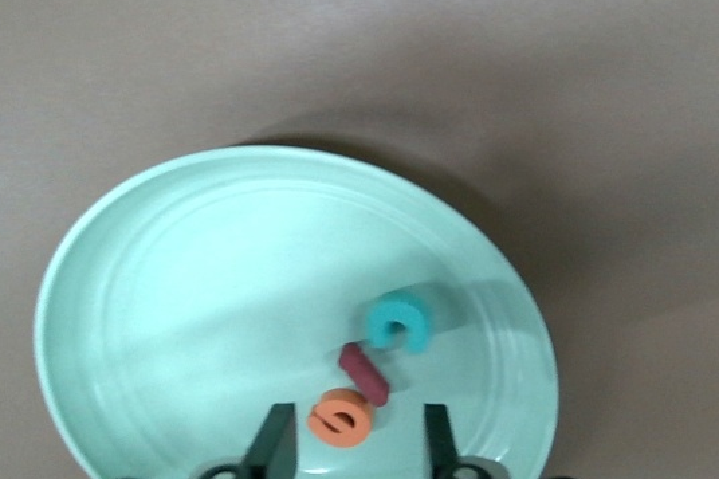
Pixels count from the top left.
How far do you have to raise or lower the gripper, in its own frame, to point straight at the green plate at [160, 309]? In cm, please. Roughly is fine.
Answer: up by 3
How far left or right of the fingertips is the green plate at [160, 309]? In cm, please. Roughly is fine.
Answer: left by 8
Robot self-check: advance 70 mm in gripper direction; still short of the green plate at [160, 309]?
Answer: No
